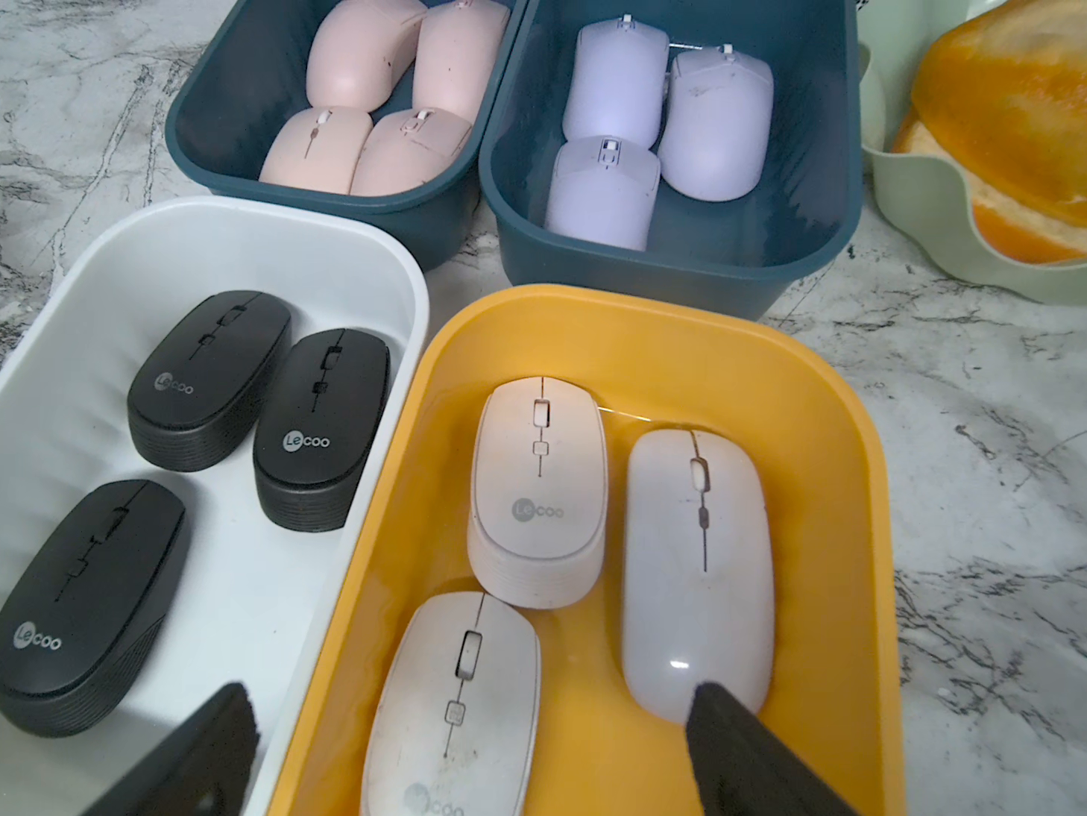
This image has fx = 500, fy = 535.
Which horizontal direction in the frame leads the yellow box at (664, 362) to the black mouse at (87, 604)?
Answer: left
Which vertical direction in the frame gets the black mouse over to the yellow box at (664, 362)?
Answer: up
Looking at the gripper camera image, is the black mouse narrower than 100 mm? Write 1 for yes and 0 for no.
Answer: 1
